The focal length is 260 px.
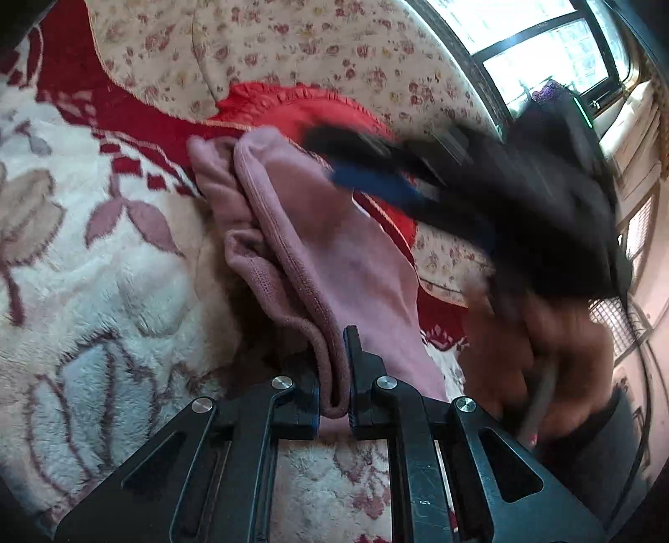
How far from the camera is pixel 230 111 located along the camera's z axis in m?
0.285

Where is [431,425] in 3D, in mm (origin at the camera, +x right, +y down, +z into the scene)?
(32, 48, 67)

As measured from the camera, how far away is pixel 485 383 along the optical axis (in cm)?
10.4

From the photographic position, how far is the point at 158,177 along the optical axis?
171 millimetres

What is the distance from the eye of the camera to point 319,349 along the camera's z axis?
9.9cm

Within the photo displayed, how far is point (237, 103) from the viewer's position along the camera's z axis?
286 millimetres

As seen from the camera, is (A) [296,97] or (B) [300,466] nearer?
(B) [300,466]

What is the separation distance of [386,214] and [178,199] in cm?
27.4

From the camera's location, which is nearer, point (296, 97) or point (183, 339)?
point (183, 339)

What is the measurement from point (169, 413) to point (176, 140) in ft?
0.842

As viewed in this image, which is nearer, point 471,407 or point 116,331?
point 471,407

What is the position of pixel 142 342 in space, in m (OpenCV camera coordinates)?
(-0.097, 0.035, 0.103)

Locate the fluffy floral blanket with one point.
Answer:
[105,293]

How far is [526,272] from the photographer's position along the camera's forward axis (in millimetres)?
93

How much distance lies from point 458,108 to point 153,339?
672mm

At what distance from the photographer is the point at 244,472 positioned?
1.79 inches

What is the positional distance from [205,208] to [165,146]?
92 millimetres

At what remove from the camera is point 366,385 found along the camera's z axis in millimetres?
87

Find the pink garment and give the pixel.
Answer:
(335, 251)
